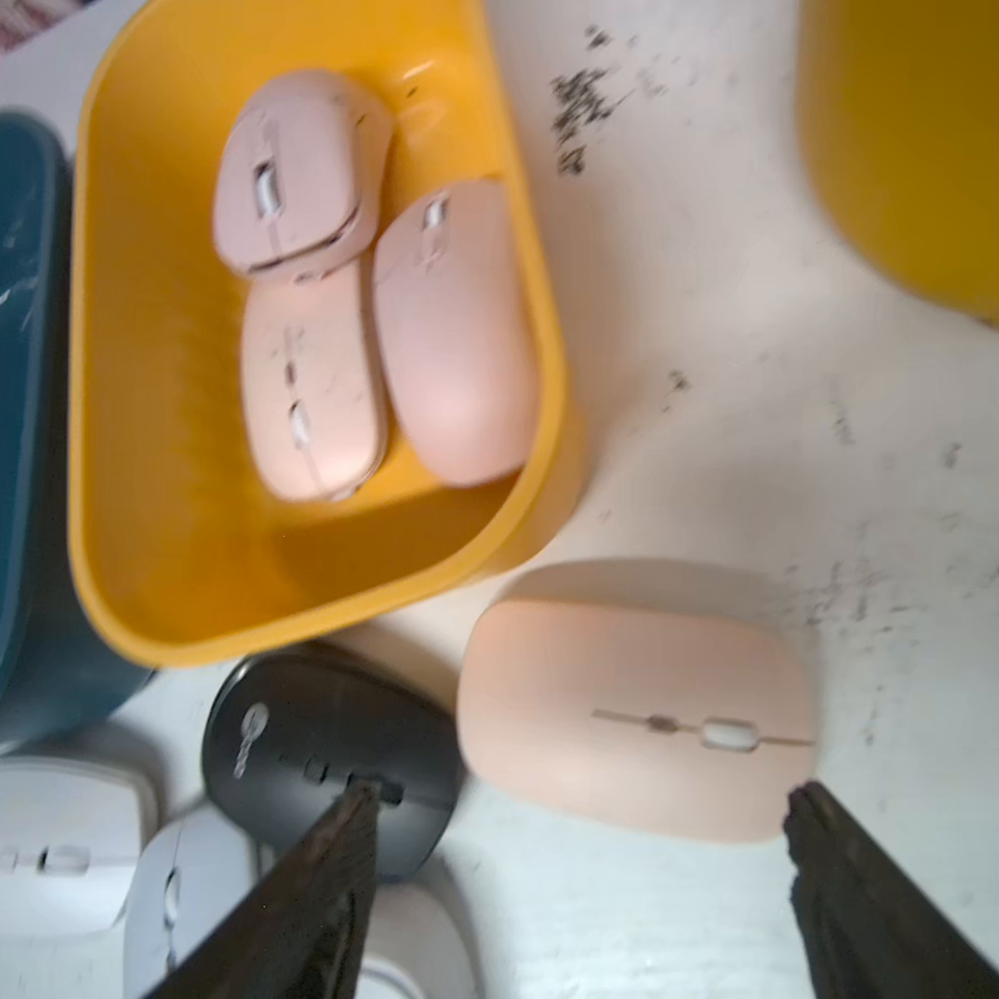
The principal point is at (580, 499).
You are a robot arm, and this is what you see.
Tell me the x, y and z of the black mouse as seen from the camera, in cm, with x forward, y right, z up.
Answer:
18.6, -8.9, -7.1
